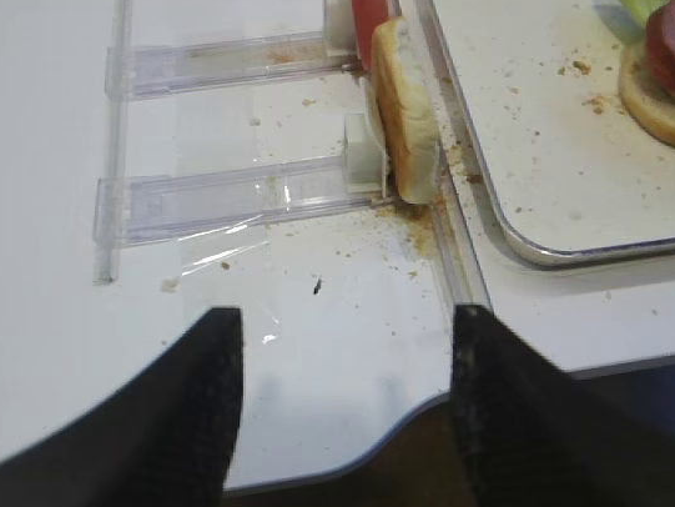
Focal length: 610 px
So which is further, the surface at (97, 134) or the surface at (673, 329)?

the surface at (97, 134)

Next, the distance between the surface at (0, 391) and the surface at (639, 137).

roughly 344 mm

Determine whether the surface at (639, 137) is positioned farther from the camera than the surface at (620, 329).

yes

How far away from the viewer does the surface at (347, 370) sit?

roughly 280 mm

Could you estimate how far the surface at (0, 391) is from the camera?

roughly 281 mm

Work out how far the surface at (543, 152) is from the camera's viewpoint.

roughly 332 mm

